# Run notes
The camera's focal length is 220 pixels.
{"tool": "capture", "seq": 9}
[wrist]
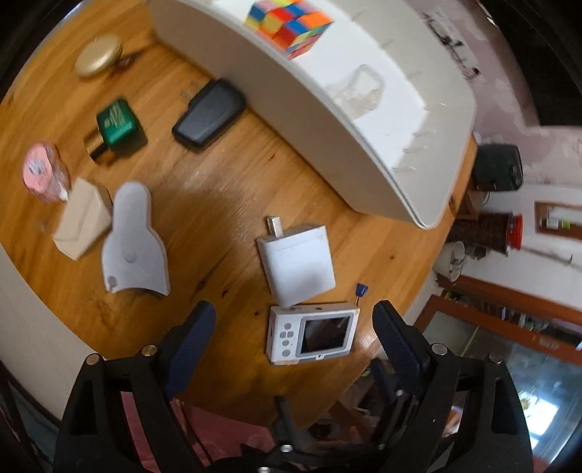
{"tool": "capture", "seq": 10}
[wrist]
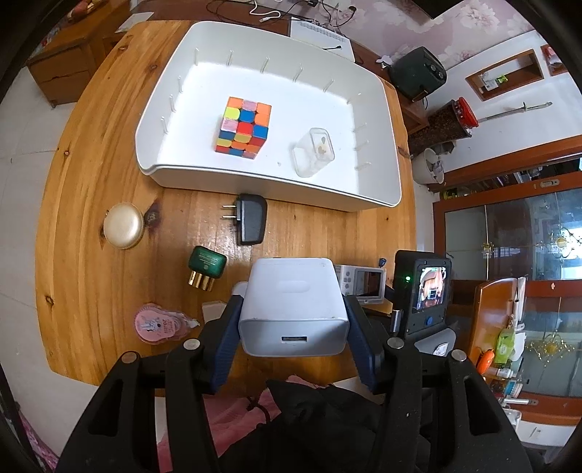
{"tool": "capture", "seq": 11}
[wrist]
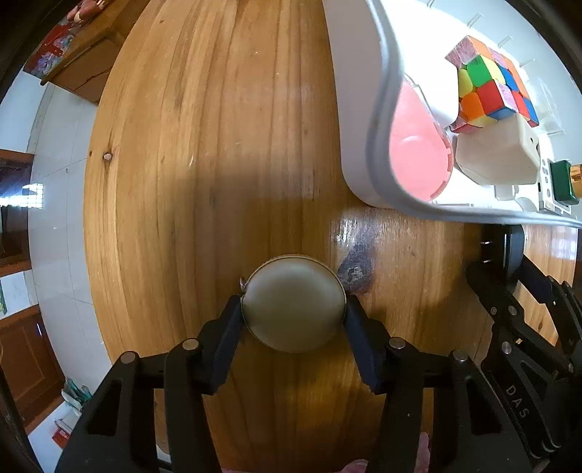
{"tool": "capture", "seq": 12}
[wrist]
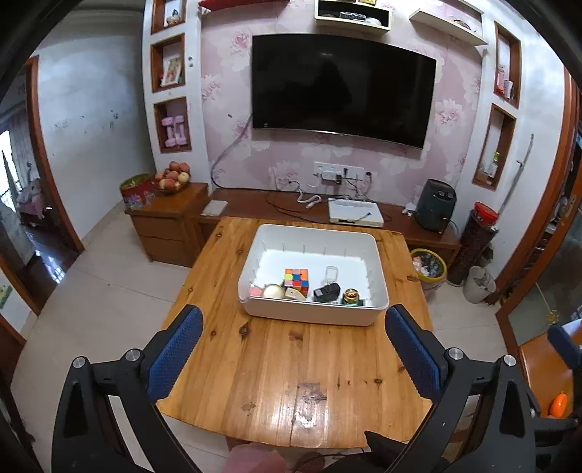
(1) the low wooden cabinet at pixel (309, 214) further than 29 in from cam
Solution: Yes.
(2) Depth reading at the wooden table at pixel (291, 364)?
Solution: 15.2 in.
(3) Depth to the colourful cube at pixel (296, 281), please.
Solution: 19.0 in.
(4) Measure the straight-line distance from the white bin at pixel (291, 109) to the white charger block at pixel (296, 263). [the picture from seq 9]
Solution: 4.4 in.
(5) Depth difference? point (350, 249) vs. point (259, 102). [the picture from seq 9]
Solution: 3.0 in.
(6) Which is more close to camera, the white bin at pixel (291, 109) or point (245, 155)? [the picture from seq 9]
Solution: The white bin at pixel (291, 109).
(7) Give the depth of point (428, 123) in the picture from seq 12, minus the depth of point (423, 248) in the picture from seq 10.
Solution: -14.2 in.
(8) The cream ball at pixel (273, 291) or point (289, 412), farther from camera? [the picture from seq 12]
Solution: The cream ball at pixel (273, 291).
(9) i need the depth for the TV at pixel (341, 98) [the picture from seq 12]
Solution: 40.0 in.
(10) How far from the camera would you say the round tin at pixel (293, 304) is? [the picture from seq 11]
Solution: 4.1 in.
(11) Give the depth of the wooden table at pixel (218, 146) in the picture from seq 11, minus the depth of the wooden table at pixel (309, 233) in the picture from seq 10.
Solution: -7.4 in.
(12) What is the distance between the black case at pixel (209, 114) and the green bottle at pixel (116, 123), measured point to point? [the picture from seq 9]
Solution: 2.7 in.
